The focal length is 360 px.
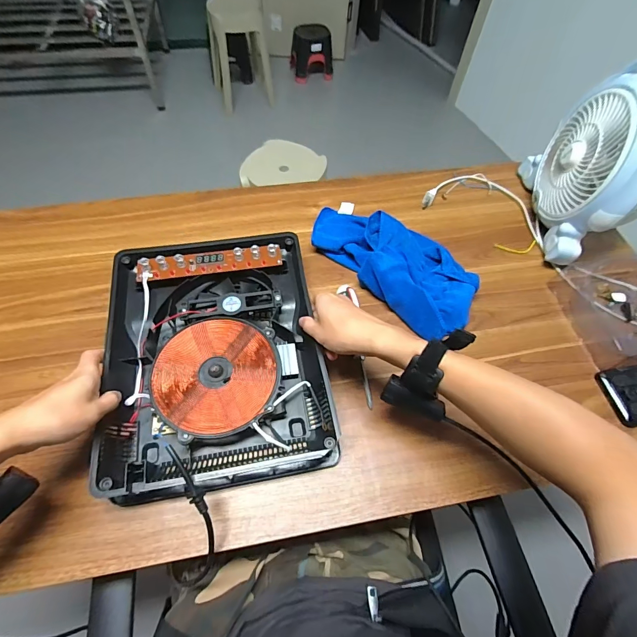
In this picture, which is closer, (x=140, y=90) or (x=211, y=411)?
(x=211, y=411)

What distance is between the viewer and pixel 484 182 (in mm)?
745

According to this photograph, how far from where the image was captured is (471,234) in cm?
66.7

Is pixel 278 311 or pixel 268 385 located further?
pixel 278 311

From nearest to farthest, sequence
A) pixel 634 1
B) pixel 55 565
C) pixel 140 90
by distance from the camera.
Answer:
pixel 55 565 < pixel 634 1 < pixel 140 90

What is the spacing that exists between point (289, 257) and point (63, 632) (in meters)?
0.558

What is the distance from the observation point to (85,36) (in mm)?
1861

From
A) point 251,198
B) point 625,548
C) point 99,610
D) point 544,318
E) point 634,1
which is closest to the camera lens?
point 625,548

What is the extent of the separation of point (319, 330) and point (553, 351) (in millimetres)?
372

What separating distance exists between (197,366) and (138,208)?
1.254 feet

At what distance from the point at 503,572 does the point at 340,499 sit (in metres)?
0.255

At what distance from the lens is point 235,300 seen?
514mm

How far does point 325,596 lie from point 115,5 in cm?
270.6

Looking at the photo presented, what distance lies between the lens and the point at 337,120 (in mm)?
2465

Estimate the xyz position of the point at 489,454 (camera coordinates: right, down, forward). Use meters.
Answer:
(0.216, 0.173, 0.459)

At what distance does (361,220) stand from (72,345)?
0.504 meters

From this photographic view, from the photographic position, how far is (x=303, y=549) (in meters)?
0.509

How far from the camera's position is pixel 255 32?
213.3 cm

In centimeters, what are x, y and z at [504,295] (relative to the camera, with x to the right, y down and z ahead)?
(30.5, -3.6, 60.3)

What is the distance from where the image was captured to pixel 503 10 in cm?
190.8

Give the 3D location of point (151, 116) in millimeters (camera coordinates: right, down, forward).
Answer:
(-973, -1171, 2140)

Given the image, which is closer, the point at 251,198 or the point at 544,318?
the point at 544,318

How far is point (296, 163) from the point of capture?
1.203m
